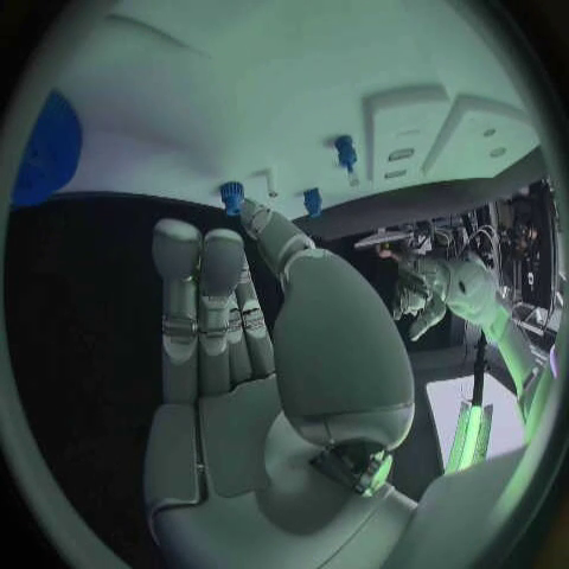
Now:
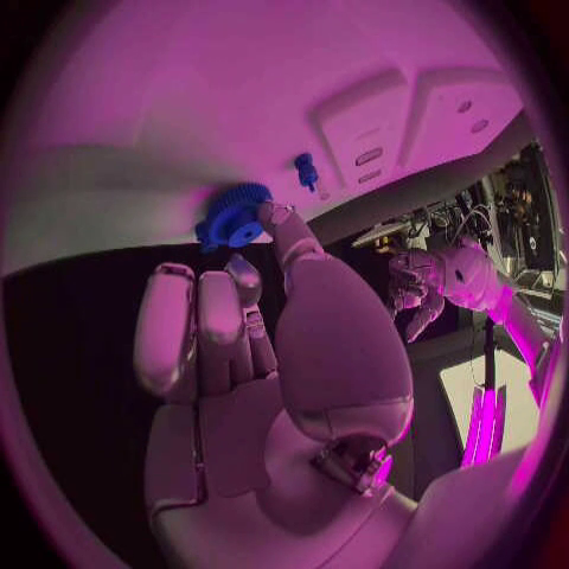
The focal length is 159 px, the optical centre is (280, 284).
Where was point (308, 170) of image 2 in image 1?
[349, 151]
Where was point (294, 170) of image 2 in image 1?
[334, 150]
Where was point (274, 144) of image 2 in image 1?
[326, 118]
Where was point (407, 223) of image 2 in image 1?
[409, 234]
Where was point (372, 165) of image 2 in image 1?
[401, 164]
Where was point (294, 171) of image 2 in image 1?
[334, 151]
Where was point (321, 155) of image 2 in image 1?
[362, 142]
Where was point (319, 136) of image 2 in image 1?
[365, 124]
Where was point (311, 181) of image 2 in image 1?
[349, 162]
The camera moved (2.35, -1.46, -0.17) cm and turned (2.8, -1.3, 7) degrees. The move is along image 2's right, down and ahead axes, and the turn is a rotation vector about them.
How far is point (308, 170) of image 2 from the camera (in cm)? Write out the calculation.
Same point in image 1: (349, 151)
Lens distortion: too large to triangulate
Depth by eye ≈ 9.7 cm
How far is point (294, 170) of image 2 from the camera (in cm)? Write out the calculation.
Same point in image 1: (334, 150)
Lens distortion: too large to triangulate
Depth by eye ≈ 11.1 cm
